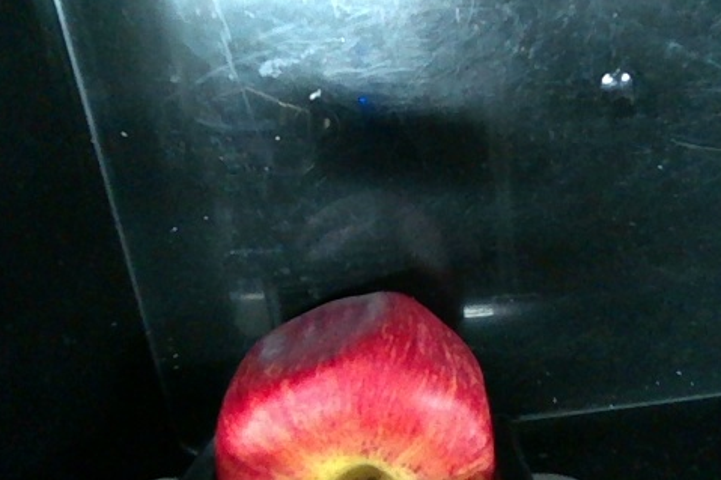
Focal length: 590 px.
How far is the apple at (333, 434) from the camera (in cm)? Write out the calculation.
True size ≈ 6.0 cm
Endpoints: (215, 434), (491, 434)
Apparent size = 491 - 215 = 276 px
Depth = focal length * true size / apparent size = 590 * 6.0 / 276 = 12.8 cm
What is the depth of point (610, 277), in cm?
18.1
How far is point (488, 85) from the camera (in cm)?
16.1
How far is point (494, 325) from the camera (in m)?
0.185
